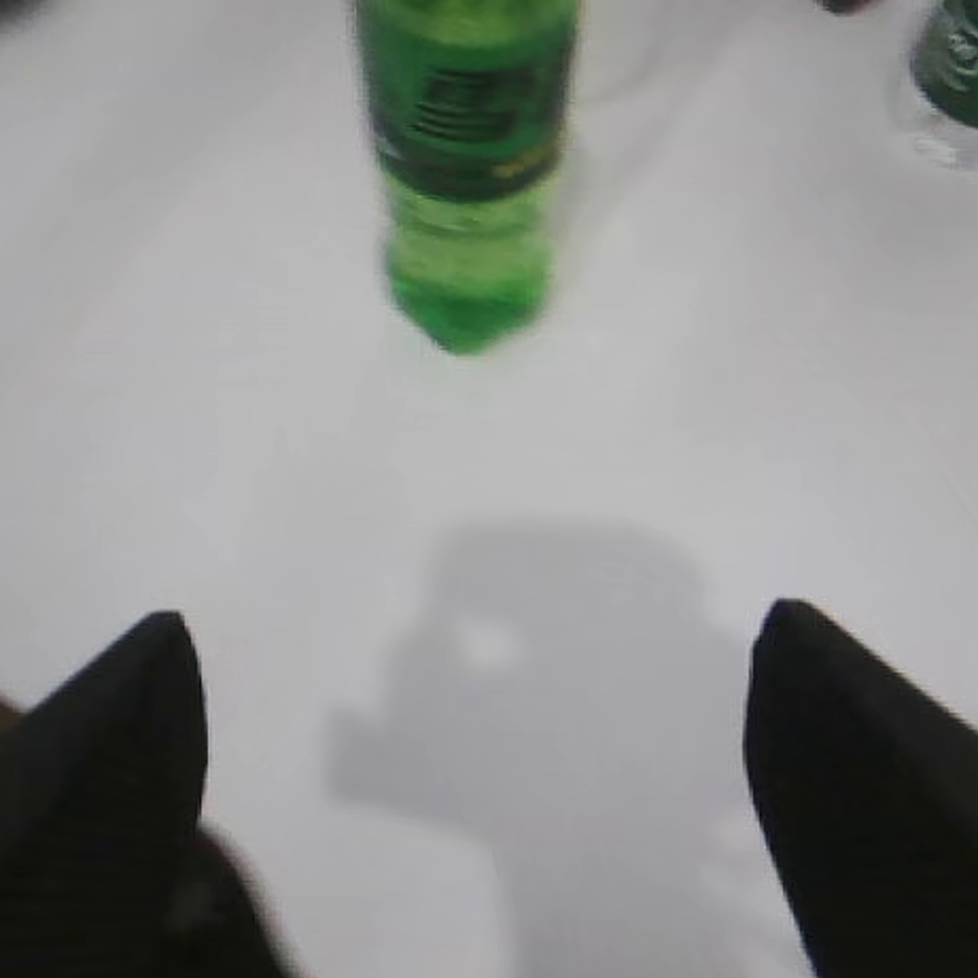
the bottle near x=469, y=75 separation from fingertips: 6 in
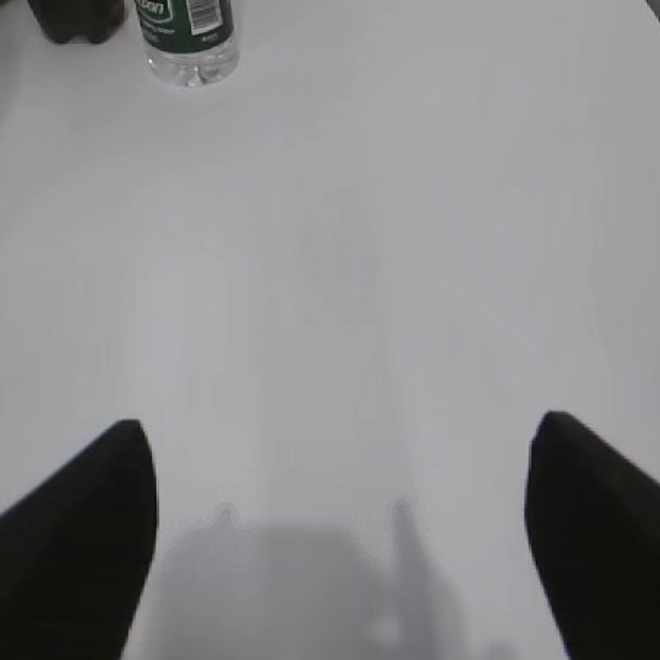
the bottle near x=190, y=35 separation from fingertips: 13 in
